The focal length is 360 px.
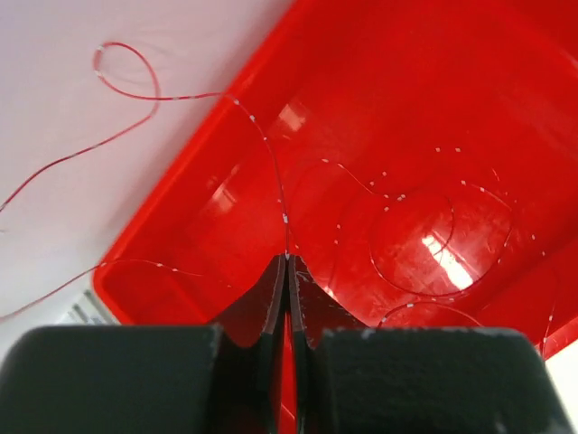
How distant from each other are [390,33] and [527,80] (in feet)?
0.376

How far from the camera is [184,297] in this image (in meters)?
0.386

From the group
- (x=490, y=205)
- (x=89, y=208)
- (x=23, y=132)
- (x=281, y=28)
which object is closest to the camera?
(x=23, y=132)

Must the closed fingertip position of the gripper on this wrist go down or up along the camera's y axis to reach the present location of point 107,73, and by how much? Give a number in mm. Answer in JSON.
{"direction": "up", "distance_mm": 113}

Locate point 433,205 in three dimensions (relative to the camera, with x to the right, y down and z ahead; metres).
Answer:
(0.132, -0.018, 0.299)

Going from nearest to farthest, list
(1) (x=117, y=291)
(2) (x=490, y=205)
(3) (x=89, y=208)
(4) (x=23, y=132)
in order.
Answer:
(4) (x=23, y=132) → (2) (x=490, y=205) → (3) (x=89, y=208) → (1) (x=117, y=291)

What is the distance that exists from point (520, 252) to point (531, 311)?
54 mm

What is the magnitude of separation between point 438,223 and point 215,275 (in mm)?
227

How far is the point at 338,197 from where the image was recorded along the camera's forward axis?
1.067ft

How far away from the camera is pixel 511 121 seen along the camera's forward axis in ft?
0.894

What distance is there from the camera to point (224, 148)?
0.319 meters

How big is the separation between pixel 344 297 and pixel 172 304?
179 mm

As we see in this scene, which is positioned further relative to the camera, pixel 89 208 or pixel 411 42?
pixel 89 208

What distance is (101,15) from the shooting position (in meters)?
0.188

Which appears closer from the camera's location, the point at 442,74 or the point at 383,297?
the point at 442,74

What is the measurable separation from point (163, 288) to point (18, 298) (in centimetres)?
13.6

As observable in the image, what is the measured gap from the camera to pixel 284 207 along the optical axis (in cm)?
34.4

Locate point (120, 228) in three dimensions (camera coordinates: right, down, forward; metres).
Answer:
(-0.174, 0.002, 0.389)

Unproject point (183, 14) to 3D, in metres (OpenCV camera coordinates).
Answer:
(-0.061, -0.136, 0.224)

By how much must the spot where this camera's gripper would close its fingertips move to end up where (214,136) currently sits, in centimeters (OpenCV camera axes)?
(-5.3, -9.3, 14.6)

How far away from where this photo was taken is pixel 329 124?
32.0cm

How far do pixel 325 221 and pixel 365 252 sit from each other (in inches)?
1.82

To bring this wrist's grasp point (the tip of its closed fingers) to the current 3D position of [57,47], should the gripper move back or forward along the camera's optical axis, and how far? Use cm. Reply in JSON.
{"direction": "forward", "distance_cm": 3.5}

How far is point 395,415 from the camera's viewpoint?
0.028 metres

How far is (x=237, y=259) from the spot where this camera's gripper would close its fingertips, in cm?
22.3

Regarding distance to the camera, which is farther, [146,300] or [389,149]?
[146,300]

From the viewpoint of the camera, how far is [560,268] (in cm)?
25.5
